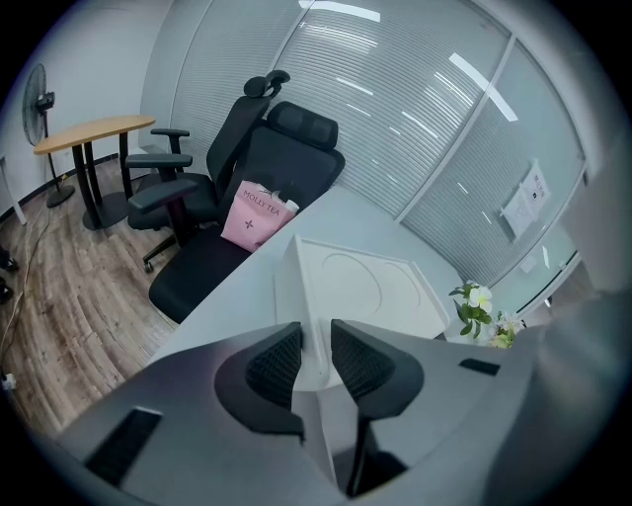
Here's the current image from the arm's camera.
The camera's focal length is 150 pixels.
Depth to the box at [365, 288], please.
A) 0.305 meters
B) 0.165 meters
B) 0.165 meters
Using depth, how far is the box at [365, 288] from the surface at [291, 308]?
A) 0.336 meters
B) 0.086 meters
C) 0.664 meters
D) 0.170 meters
B) 0.086 meters
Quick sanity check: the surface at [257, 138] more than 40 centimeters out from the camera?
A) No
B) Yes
B) Yes
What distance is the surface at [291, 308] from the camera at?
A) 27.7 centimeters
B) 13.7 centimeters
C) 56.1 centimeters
B) 13.7 centimeters
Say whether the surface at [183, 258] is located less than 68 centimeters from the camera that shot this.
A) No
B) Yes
B) Yes
